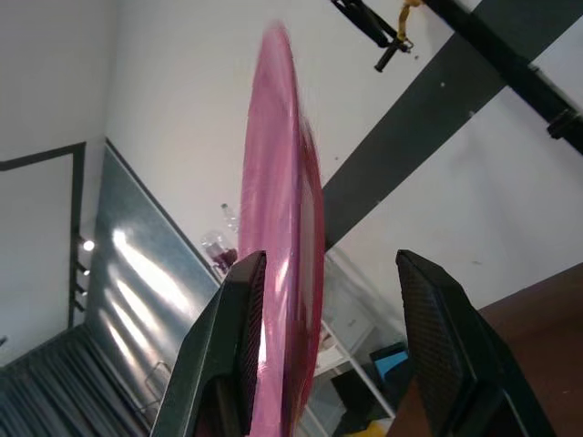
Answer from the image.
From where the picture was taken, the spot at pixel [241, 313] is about 0.08 meters away.
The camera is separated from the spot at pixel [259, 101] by 0.20 meters.
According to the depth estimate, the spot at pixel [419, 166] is 1.07 meters from the camera.
